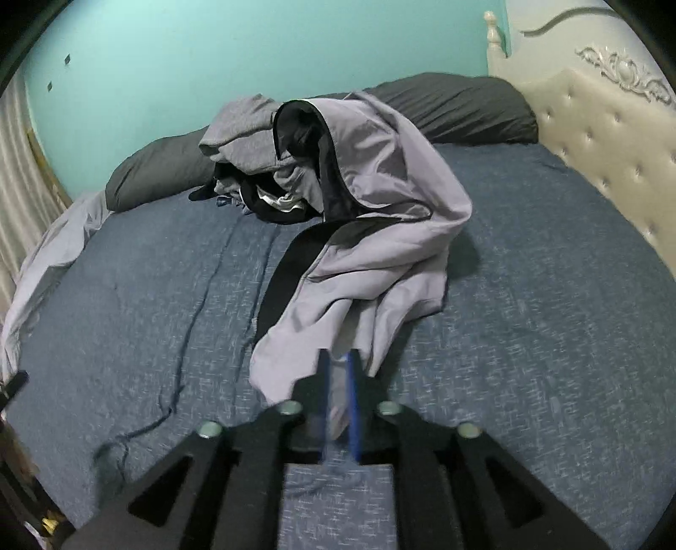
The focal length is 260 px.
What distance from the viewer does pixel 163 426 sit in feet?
0.824

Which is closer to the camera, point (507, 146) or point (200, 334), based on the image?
point (200, 334)

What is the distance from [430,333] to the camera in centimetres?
28.8

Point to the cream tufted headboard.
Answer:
[599, 156]

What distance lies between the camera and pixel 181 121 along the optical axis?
31.19 inches

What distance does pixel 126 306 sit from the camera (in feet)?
1.388

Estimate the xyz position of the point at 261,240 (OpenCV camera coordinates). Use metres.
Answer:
(-0.148, -0.092, 0.472)

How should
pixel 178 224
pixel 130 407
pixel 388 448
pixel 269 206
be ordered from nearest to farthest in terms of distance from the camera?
1. pixel 388 448
2. pixel 130 407
3. pixel 269 206
4. pixel 178 224

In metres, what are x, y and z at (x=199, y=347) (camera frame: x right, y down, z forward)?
(-0.201, 0.083, 0.328)

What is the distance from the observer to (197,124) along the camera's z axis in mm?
817

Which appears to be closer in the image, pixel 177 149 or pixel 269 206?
pixel 269 206

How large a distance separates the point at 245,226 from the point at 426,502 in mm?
561

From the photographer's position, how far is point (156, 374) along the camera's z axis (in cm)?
30.7

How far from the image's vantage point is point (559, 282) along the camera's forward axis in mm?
287

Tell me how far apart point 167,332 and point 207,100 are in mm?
962

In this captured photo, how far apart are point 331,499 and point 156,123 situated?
136.6cm

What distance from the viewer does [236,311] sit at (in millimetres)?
361

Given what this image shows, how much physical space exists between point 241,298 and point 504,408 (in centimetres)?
38.2
